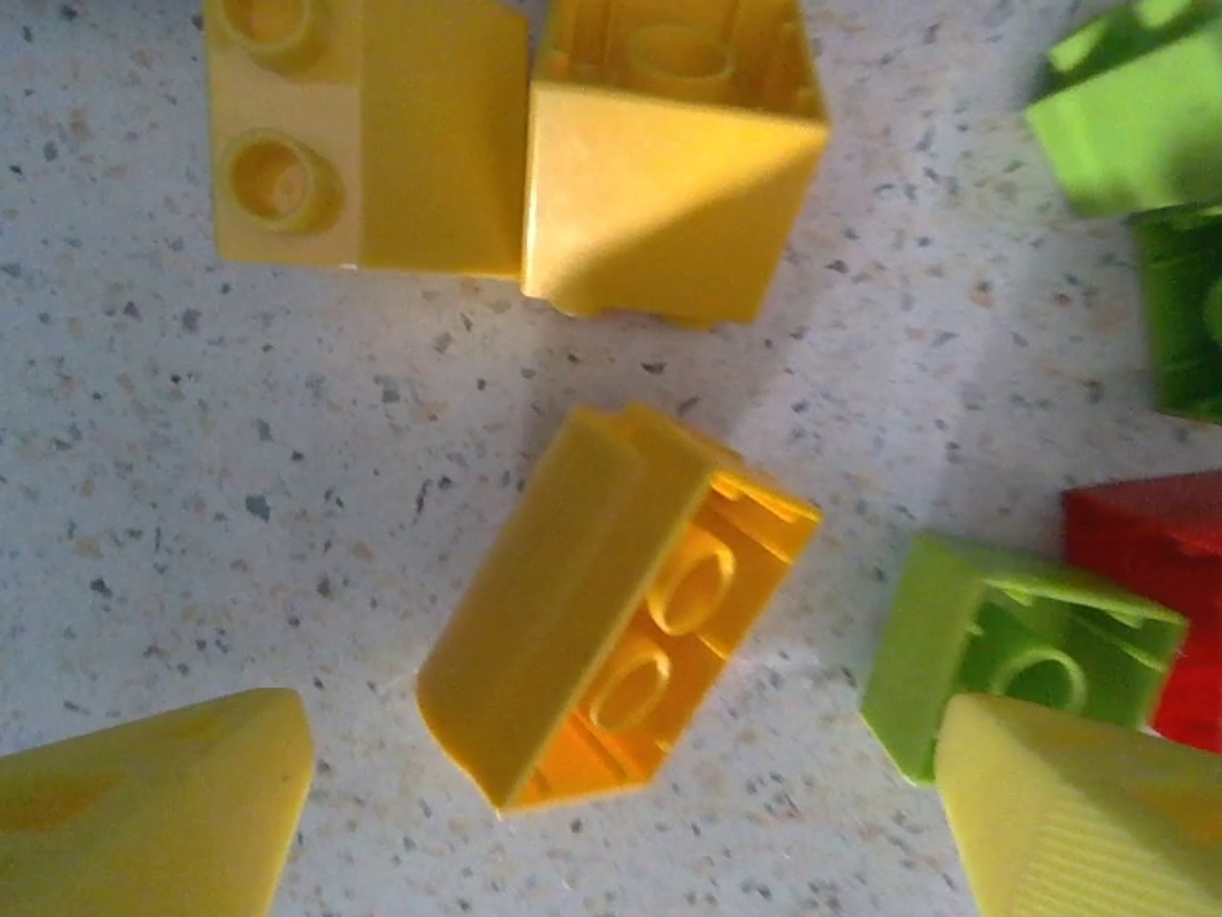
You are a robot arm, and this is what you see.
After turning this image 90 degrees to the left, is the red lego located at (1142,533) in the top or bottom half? top
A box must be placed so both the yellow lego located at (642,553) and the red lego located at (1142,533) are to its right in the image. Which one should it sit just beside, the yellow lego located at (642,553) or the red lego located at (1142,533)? the yellow lego
